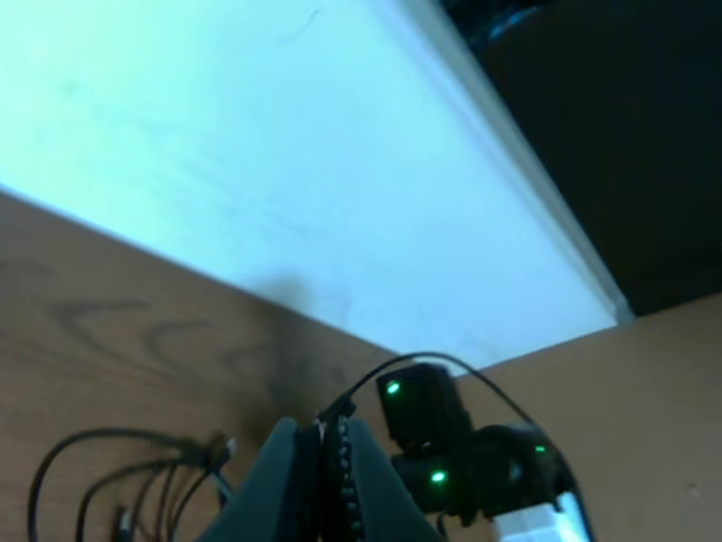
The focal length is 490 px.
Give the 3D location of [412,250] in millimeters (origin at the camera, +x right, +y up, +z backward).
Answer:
(66, 26, -643)

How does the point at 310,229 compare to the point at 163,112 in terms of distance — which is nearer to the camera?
the point at 163,112

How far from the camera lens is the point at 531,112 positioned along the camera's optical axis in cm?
64.8

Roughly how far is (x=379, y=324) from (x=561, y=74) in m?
0.452

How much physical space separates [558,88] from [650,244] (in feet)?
1.361

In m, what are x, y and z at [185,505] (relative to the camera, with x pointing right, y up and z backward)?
(-0.170, -0.226, -0.458)

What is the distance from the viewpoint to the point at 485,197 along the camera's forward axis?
57.3 centimetres

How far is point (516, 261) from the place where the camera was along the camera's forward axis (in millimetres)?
717

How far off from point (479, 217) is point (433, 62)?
0.242 m

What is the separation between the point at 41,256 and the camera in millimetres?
428

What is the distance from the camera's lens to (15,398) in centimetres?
36.6

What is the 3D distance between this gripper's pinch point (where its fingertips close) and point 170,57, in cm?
33.4

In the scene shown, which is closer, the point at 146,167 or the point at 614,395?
the point at 146,167

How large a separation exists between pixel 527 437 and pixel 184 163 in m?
0.372

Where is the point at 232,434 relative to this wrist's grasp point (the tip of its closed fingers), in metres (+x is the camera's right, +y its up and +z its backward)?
(-0.137, -0.150, -0.445)

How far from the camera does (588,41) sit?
587 millimetres

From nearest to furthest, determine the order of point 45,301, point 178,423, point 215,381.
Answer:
point 45,301 < point 178,423 < point 215,381

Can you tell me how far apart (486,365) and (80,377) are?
0.871 meters

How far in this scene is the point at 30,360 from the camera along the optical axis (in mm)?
387

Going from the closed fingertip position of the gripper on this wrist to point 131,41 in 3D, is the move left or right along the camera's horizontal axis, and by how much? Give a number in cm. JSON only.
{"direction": "left", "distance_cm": 15.0}

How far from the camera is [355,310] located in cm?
77.5

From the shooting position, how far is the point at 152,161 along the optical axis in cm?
42.2

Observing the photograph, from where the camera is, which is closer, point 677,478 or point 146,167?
point 146,167

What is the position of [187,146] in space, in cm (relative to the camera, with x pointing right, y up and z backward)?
(-15.2, 10.9, -41.6)

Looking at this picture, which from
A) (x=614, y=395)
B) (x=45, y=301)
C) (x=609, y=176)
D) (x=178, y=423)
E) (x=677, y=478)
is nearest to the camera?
(x=45, y=301)

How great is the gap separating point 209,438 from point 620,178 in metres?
0.683

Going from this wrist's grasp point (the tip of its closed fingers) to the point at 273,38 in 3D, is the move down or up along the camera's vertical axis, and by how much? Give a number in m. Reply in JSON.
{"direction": "up", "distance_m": 0.201}
